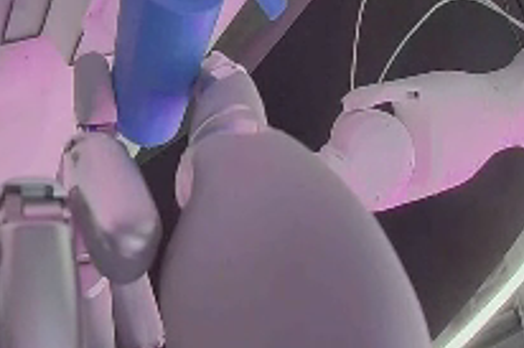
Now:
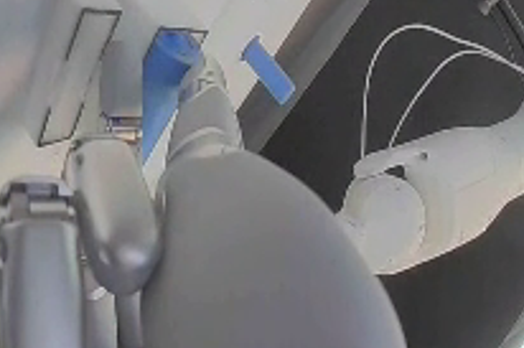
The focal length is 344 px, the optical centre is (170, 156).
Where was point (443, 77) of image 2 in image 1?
[438, 18]
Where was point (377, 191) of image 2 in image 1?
[366, 126]
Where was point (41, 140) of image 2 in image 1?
[5, 37]
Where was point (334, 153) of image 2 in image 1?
[322, 83]
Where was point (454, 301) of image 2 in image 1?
[432, 243]
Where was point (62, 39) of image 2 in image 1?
out of view
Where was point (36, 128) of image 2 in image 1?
out of view
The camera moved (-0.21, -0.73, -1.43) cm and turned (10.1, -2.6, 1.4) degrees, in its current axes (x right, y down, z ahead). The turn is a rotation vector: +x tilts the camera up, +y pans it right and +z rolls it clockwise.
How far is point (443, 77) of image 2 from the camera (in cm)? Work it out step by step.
Same point in image 1: (438, 18)
Lens distortion: too large to triangulate
Depth ≈ 57.3 cm
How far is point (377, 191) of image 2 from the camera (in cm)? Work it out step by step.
Same point in image 1: (366, 126)
Lens distortion: too large to triangulate
Depth ≈ 31.0 cm
